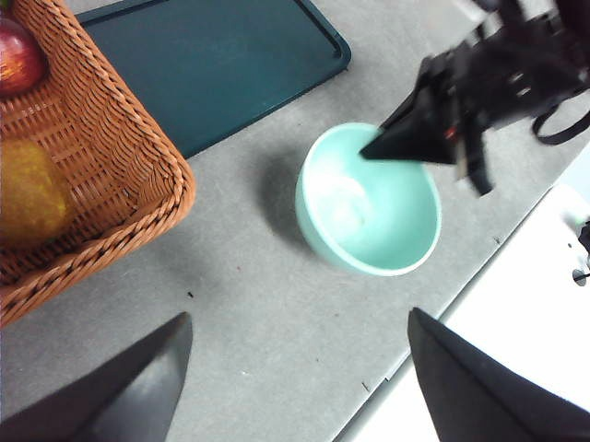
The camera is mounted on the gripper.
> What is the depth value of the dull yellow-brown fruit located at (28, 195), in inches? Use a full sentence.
The dull yellow-brown fruit located at (28, 195) is at a depth of 10.4 in.
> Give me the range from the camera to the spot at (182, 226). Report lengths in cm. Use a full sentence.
From the lens, the spot at (182, 226) is about 33.9 cm away.
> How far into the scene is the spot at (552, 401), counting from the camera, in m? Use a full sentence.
Along the camera's viewing axis, the spot at (552, 401) is 0.075 m out.
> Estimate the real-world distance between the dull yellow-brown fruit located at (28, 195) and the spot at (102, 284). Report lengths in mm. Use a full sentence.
The spot at (102, 284) lies at a distance from the dull yellow-brown fruit located at (28, 195) of about 80 mm.
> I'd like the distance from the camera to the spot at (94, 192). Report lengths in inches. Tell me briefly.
The depth of the spot at (94, 192) is 12.6 in.
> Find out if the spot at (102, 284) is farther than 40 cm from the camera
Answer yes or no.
no
